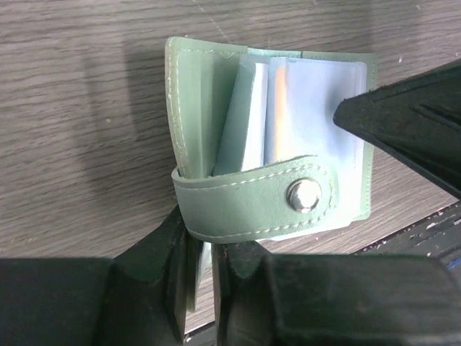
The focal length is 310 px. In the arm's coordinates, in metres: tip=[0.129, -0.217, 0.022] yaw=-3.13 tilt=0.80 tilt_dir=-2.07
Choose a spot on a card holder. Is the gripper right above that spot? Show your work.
Card holder: at (241, 207)
Going straight down, the gripper lands at: (189, 206)
Offset right in the picture ≈ -0.014 m, after correcting for the viewing angle (in raw pixels, the point is right of the landing spot)
Offset up in the picture ≈ 0.020 m
Picture right, in the arm's axes = (cos(yaw), sin(yaw)) = (cos(-3.13), sin(-3.13)) = (-1.000, -0.012)
Picture up, in the arm's axes = (-sin(yaw), cos(yaw)) = (0.012, -1.000)
Move = offset right × picture right + offset up × picture up = -0.014 × (-1.000, -0.012) + 0.020 × (0.012, -1.000) = (0.014, -0.020) m
Target = tip + move = (0.129, -0.217) + (0.014, -0.020) = (0.143, -0.237) m
Distance to move = √(0.014² + (-0.020)²) = 0.024 m
Lined up (within 0.02 m)? 0.024 ≥ 0.02, so no
